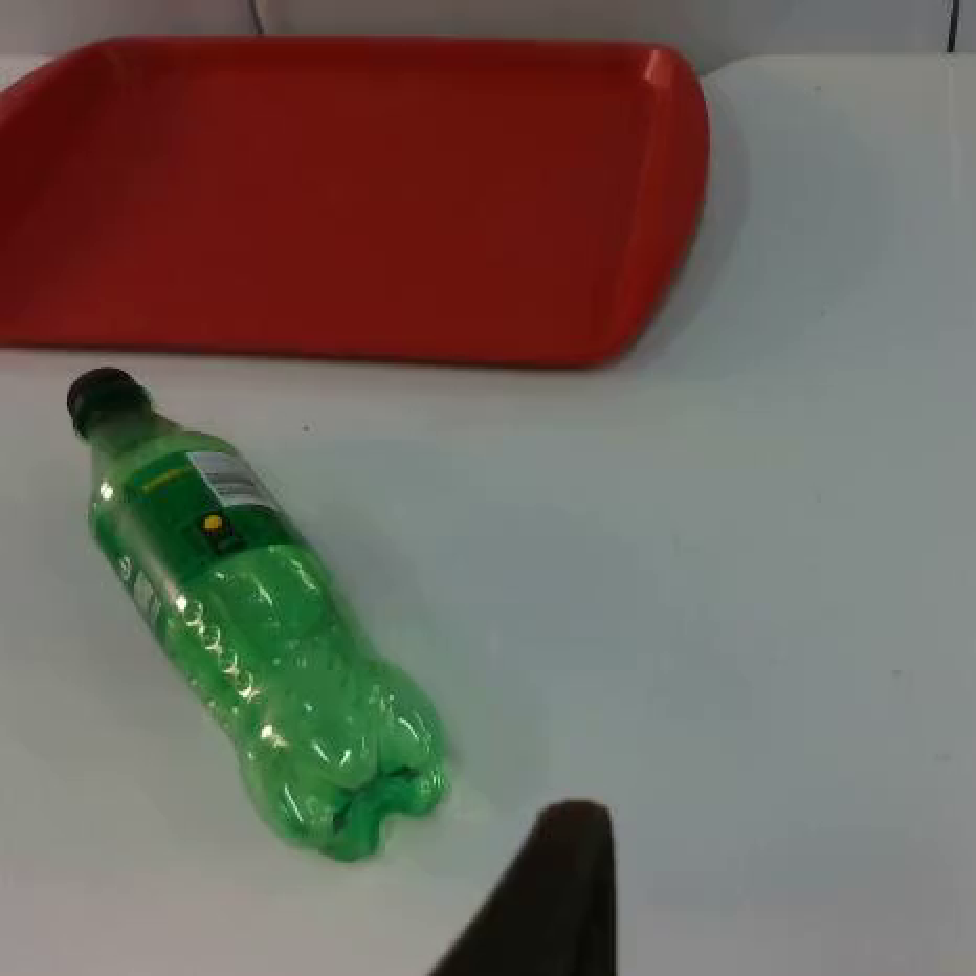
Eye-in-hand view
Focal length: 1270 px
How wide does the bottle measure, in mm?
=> 58 mm
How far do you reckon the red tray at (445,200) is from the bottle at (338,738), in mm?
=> 345 mm
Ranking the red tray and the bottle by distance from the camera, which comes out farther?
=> The red tray
